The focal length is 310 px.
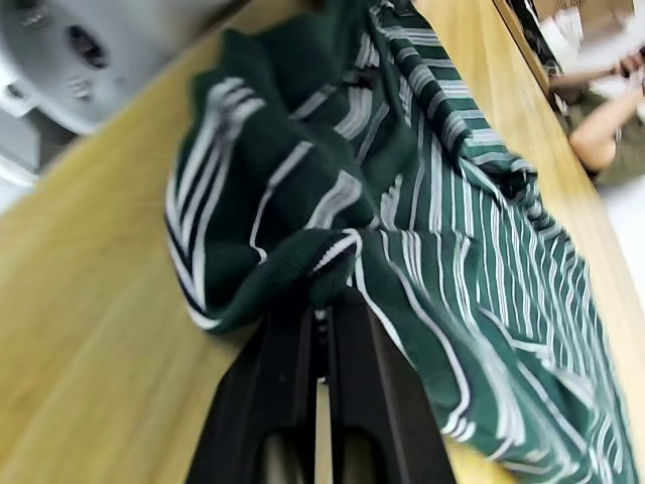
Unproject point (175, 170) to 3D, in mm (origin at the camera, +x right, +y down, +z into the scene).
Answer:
(-43, -26, 89)

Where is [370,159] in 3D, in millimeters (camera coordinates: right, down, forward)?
(23, -48, 147)

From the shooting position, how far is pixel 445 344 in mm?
116

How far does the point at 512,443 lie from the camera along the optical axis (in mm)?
129

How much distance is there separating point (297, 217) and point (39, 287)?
0.224ft

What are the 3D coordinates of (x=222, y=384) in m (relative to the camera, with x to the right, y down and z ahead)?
(-0.021, 0.026, 0.063)

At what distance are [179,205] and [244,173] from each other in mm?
22

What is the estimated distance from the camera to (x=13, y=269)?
0.220 ft

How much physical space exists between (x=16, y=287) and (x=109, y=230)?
2.3 centimetres

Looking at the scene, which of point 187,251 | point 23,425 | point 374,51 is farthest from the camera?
point 374,51

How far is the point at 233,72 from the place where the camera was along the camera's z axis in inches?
4.01

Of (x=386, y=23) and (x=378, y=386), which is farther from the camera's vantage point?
(x=386, y=23)

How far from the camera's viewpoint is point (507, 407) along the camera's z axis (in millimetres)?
125

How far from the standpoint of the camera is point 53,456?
0.201ft

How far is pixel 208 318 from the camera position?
0.269 feet

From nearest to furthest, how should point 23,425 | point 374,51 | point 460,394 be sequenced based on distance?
point 23,425, point 460,394, point 374,51

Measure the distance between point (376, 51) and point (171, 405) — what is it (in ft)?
0.706

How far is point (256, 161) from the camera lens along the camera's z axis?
0.316 feet

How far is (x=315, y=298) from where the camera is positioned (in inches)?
3.18

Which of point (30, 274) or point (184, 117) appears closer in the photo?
point (30, 274)

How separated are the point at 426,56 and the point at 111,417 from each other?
11.03 inches

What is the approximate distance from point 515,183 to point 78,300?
12.14 inches

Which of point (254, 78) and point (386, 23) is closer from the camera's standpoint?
point (254, 78)
